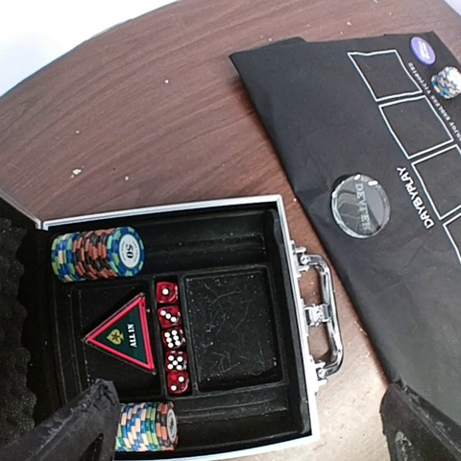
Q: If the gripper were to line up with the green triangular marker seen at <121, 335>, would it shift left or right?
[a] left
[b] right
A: a
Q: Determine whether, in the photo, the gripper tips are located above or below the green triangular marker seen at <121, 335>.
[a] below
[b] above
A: a
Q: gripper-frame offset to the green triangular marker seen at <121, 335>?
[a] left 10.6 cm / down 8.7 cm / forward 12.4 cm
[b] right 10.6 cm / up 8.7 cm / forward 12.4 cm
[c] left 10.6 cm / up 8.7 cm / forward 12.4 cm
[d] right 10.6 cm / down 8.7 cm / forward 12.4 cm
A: a
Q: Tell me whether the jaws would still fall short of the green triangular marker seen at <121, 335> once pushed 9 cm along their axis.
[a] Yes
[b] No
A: a
